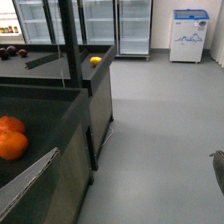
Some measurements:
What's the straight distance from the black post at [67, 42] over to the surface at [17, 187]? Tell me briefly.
About 33.9 inches.

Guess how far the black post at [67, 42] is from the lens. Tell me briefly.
Depth: 33.3 inches.

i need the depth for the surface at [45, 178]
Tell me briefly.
It's 3.3 inches away.

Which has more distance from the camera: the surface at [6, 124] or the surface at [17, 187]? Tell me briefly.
the surface at [6, 124]

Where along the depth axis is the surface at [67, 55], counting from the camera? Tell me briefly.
34.6 inches, roughly.

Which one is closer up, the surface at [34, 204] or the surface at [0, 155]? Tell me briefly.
The surface at [34, 204] is closest.

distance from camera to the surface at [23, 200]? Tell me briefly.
That's 2.8 inches.

